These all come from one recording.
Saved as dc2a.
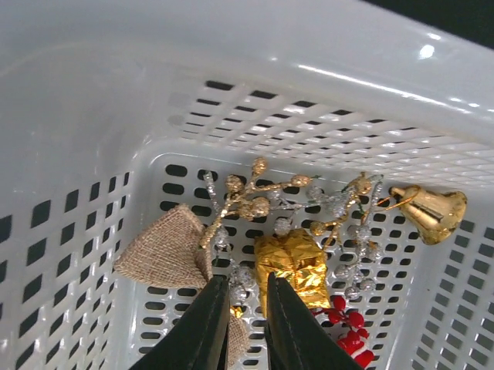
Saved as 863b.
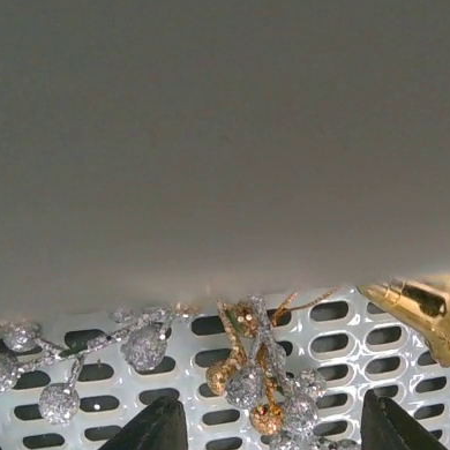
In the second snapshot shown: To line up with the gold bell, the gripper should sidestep right.
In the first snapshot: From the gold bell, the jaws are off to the left as seen in the photo.
